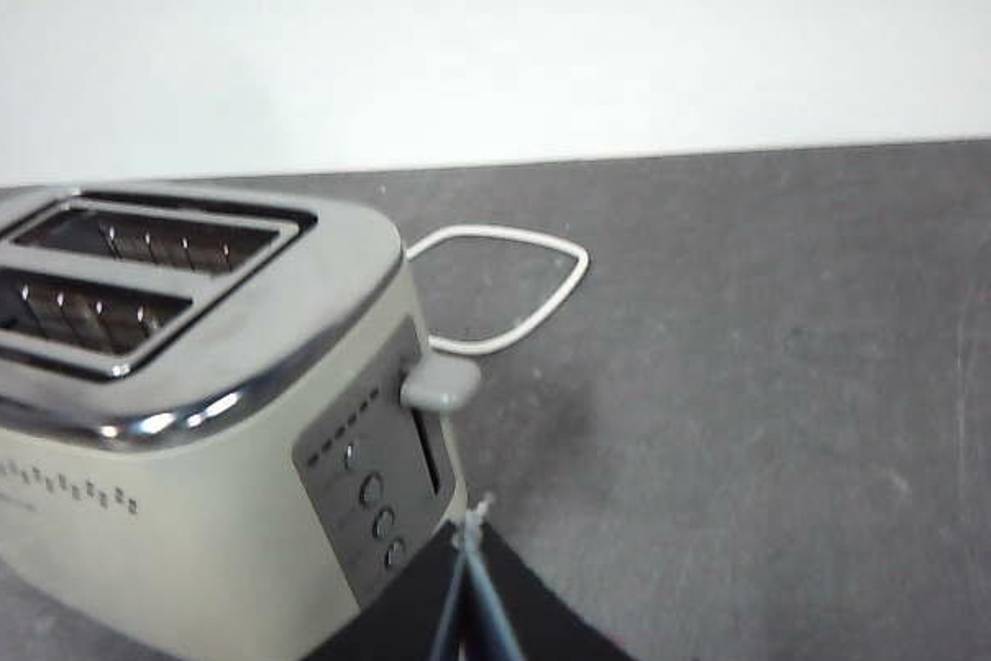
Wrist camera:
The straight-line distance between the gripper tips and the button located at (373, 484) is 6.5 inches.
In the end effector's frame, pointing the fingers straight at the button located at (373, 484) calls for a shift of 1.6 inches to the left and 2.7 inches down.
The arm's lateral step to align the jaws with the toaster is 3.5 inches to the left.
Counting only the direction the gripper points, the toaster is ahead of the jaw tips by 3.9 inches.
